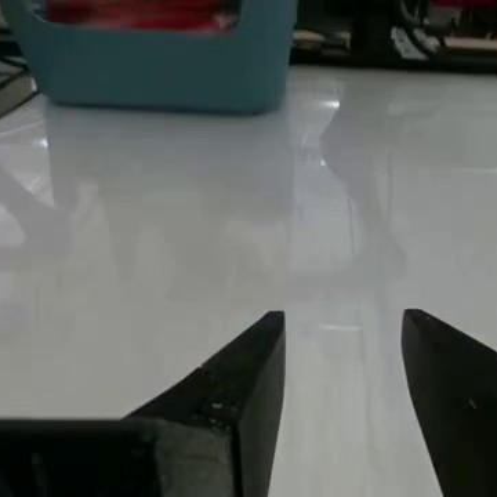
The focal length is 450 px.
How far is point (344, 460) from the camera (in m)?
0.171
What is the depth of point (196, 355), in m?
0.207
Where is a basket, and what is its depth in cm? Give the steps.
Pixel: (160, 62)
Endpoints: (24, 56), (287, 56)
Size in the image = 287 - 24 = 263 px
True size ≈ 23.1 cm
Distance from the camera = focal length × true size / size in the image = 450 × 23.1 / 263 = 39.5 cm
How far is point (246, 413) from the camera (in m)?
0.063
